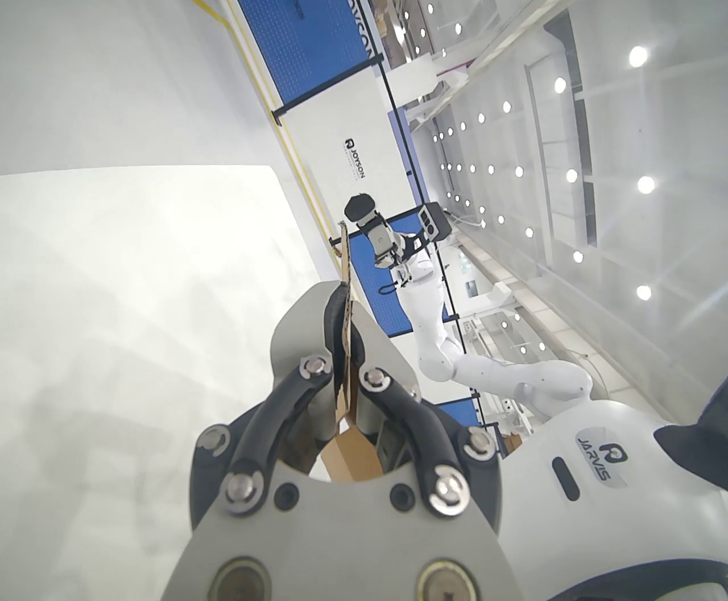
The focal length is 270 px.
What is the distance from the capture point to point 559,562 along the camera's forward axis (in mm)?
352

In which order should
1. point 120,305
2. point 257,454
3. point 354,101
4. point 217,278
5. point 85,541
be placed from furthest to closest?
point 354,101 → point 217,278 → point 120,305 → point 85,541 → point 257,454

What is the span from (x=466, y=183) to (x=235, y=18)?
6069 mm

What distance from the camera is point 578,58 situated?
3.16 m

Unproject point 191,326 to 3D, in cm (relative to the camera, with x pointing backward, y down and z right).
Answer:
(-31.8, 2.6, -18.5)

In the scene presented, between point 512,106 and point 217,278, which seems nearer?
point 217,278

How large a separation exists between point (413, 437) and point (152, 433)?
27.2 cm

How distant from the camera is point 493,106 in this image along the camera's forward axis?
514.0 cm

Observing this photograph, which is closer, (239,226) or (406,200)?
(239,226)

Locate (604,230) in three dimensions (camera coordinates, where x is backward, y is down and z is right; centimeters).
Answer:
(-381.0, -110.8, 379.5)

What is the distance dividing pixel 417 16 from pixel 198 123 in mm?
5251

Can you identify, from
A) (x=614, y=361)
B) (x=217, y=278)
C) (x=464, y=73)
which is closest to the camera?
(x=217, y=278)

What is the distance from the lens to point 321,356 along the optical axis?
0.303 ft

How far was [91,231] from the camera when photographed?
0.23m

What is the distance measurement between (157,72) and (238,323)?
1692mm

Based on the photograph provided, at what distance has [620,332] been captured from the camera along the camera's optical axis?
154.25 inches

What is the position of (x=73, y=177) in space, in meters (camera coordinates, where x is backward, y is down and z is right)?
(-0.225, -0.114, -0.247)

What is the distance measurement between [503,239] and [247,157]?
6219mm

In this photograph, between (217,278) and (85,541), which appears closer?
(85,541)

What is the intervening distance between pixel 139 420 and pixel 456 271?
6967 mm

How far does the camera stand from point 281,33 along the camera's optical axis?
232.7cm

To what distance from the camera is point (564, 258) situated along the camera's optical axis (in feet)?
15.74

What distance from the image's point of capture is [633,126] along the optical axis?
286.8 cm
